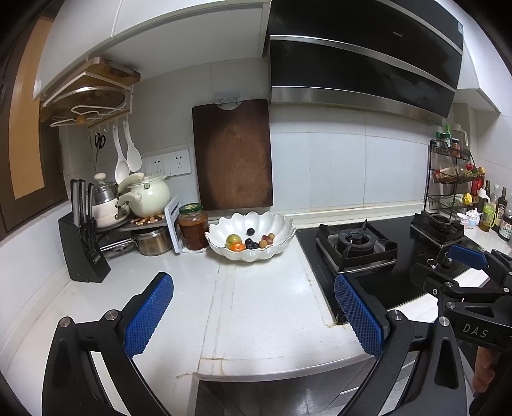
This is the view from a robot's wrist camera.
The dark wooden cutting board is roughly 265 mm across.
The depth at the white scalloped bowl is 731 mm.
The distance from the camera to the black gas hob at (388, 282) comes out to 395 mm.
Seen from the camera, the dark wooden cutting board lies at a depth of 642 mm.
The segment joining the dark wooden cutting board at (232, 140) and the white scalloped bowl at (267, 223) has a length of 324 mm.
